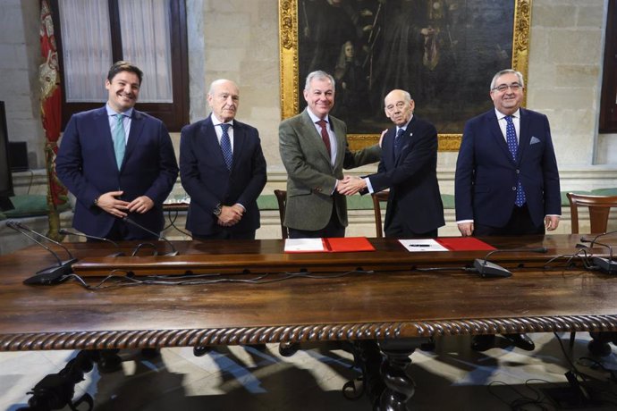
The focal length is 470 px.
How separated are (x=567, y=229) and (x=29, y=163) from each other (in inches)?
246

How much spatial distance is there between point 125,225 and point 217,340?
1.51 metres

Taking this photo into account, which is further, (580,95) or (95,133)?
(580,95)

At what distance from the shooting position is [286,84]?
213 inches

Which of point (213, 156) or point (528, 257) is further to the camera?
point (213, 156)

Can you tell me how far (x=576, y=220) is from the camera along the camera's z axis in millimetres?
2912

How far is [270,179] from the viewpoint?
17.9ft

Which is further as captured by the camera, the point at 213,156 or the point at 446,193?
the point at 446,193

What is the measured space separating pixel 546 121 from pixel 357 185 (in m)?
1.18

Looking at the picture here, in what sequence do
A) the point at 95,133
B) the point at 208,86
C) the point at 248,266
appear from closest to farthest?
the point at 248,266 → the point at 95,133 → the point at 208,86

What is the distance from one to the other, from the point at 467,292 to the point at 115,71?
2.07m

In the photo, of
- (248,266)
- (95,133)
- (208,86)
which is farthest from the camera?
(208,86)

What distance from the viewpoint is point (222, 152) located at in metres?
2.64

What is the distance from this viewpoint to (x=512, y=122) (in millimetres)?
2697

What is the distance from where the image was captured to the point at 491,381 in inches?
90.7

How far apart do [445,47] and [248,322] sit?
5144 mm

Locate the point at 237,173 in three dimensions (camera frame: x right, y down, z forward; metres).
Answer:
(-0.40, -0.18, 2.65)

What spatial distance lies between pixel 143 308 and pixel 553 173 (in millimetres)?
2344

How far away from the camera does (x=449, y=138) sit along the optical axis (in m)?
5.74

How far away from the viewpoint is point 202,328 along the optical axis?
48.6 inches

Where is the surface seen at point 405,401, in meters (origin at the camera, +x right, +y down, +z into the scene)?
(0.31, 0.62, 1.48)

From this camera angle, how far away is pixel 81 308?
1379 mm

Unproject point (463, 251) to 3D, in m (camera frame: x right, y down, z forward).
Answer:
(0.64, 0.19, 1.93)
